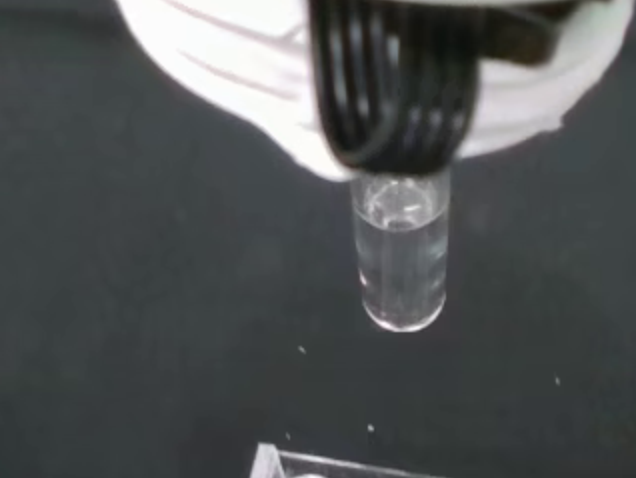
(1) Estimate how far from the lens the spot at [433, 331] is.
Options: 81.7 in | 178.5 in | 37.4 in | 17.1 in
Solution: 17.1 in
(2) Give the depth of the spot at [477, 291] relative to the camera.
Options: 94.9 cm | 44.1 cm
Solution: 44.1 cm
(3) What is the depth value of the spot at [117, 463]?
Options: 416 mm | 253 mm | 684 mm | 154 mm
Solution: 416 mm
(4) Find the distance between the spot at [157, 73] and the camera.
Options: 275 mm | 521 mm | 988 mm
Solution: 521 mm
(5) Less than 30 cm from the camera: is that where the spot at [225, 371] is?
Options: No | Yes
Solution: No
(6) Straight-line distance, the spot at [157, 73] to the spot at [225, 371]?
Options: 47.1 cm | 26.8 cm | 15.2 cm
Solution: 15.2 cm
